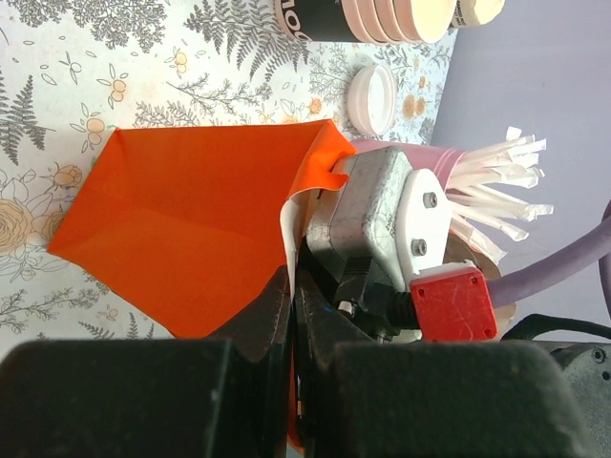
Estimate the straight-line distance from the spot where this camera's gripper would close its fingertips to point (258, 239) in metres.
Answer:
0.031

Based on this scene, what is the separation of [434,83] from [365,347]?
0.726m

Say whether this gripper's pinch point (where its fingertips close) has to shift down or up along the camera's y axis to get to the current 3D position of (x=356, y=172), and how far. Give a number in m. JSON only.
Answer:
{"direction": "up", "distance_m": 0.038}

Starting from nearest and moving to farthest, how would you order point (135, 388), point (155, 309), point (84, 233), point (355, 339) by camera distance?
1. point (135, 388)
2. point (355, 339)
3. point (155, 309)
4. point (84, 233)

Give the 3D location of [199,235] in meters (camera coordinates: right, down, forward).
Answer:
(-0.052, 0.001, 0.196)

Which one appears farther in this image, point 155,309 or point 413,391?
point 155,309

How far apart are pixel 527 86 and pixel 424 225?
2.231 ft

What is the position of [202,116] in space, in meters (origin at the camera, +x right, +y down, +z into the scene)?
(-0.089, -0.108, 0.350)

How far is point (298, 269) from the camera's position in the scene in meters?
0.137

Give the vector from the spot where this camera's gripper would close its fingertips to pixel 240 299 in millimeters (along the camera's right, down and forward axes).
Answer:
(-24, 11, 13)

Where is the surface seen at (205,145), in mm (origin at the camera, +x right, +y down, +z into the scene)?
(-52, -49, 211)

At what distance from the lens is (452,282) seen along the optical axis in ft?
0.309

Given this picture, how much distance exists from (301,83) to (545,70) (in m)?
0.469

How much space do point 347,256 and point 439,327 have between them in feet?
0.104

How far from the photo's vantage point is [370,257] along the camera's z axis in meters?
0.105

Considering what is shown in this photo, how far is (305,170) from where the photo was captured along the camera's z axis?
128 millimetres

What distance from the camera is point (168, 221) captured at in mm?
216

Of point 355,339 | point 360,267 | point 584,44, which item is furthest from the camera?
point 584,44

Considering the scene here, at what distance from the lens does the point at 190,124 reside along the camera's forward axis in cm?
34.2

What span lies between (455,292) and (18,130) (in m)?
0.292

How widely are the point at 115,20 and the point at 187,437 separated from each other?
33.1 centimetres

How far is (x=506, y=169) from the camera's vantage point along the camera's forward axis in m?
0.422

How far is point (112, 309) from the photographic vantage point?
0.331 meters

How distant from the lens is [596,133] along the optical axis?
57.9cm

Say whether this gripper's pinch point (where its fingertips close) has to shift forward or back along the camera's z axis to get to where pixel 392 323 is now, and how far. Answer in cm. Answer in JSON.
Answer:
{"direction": "back", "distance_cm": 3.9}

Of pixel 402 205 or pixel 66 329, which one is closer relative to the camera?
pixel 402 205

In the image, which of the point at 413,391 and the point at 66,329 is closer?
the point at 413,391
